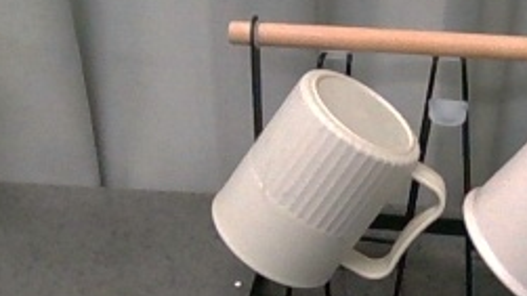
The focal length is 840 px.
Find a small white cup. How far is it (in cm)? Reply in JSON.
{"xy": [336, 154], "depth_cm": 41.8}
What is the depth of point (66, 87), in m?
0.624
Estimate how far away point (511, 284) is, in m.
0.431
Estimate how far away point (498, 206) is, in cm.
43.8
